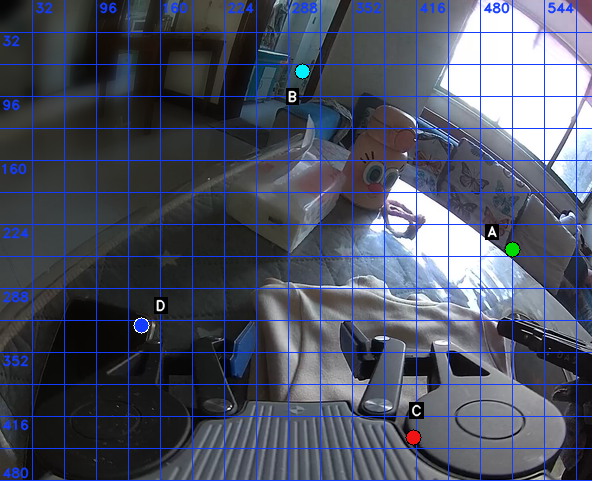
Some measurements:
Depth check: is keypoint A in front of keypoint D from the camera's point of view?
No.

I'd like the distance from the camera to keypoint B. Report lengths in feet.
10.8 feet.

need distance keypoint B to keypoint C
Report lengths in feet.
14.0 feet.

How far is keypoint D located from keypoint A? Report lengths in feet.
6.6 feet.

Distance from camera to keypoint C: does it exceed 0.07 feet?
Yes.

